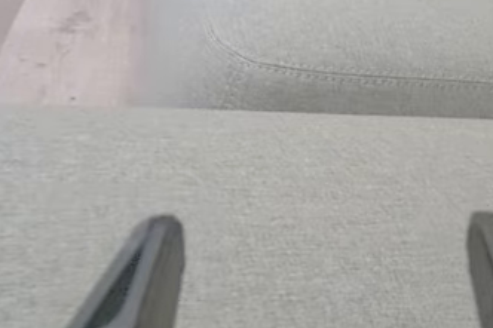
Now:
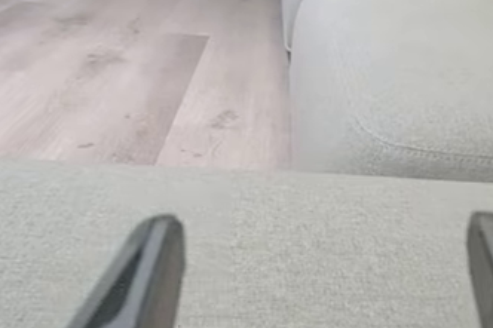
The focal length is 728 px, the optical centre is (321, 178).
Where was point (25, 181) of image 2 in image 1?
out of view
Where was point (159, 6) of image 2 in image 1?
out of view
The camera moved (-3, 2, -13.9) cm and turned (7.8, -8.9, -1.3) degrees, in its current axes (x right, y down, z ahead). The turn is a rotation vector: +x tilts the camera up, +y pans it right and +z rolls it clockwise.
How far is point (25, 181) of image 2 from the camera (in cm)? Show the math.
Same point in image 1: out of view, so can't triangulate
Depth by eye ≈ 43.5 cm
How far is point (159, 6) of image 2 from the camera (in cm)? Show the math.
Same point in image 1: out of view, so can't triangulate
Depth by eye ≈ 279.8 cm
